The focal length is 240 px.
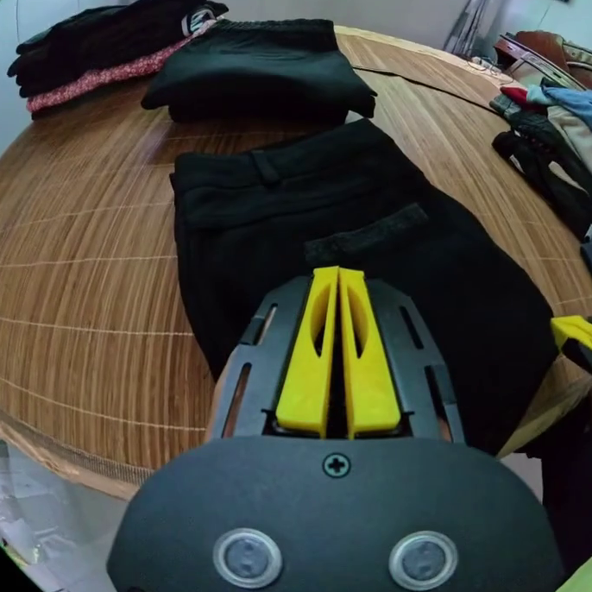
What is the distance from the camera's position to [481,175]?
15.89 inches

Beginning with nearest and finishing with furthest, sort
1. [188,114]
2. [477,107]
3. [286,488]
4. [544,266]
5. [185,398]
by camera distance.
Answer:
1. [286,488]
2. [185,398]
3. [544,266]
4. [188,114]
5. [477,107]

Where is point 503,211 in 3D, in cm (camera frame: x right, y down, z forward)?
(41.9, -16.8, 35.9)

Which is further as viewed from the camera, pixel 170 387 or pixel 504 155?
pixel 504 155

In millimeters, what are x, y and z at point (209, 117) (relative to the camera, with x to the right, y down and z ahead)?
(-195, -359, 410)

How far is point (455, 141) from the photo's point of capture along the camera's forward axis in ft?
1.489

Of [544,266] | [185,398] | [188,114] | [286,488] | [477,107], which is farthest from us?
[477,107]

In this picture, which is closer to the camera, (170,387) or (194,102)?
(170,387)

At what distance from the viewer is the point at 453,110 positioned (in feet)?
1.790

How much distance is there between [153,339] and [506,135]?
0.963m

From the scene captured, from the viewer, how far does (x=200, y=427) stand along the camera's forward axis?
0.705ft

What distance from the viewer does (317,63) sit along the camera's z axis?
0.374m

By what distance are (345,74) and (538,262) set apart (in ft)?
1.782

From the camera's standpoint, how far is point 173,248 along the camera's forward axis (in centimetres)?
30.0

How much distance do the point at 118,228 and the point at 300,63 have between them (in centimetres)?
47.4

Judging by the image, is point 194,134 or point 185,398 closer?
point 185,398

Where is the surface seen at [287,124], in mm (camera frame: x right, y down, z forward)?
(-28, -343, 420)

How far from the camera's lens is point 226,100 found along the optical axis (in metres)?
0.366

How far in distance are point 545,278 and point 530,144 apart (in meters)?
0.538

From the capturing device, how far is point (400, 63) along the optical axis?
724mm

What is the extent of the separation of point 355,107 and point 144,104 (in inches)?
16.26

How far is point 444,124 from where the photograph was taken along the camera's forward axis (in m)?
0.488

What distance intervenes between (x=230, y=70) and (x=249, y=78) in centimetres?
4.5
